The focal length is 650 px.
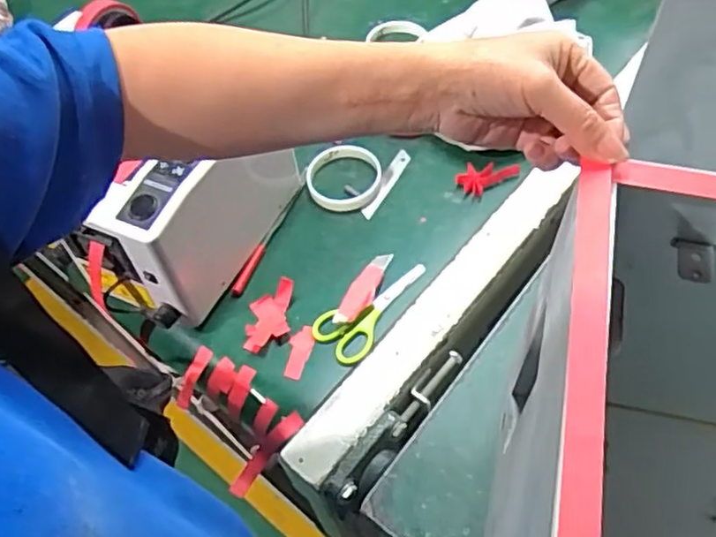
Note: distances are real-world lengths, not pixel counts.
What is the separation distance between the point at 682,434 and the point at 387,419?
0.845ft

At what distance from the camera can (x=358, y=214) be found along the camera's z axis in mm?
716

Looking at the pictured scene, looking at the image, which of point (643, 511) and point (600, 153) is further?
point (643, 511)

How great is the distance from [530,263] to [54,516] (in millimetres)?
520

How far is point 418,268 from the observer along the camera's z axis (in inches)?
26.23

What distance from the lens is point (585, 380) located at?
263mm

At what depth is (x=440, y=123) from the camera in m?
0.347

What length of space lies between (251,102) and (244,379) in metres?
0.338

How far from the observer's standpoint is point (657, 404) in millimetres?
559

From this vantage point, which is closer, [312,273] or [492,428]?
[492,428]

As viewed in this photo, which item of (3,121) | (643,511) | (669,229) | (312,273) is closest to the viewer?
(3,121)

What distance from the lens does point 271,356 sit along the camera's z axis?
62.8 centimetres

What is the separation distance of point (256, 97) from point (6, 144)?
118mm

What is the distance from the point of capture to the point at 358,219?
2.338 ft

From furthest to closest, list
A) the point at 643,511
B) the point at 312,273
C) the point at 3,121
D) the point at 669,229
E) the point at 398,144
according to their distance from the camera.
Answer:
1. the point at 398,144
2. the point at 312,273
3. the point at 643,511
4. the point at 669,229
5. the point at 3,121

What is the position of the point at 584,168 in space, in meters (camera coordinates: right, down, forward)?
(0.116, -0.051, 0.330)

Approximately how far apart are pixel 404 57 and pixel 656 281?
0.214m

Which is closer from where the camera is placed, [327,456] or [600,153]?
[600,153]

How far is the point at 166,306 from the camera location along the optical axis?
2.016ft

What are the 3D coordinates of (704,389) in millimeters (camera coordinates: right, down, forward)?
(280, 98, 514)

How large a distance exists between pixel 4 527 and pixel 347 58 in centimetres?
25.0

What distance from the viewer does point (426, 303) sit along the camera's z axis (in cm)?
63.9

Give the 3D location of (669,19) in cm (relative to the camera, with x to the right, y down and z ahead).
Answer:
(27.9, -22.2, 57.2)
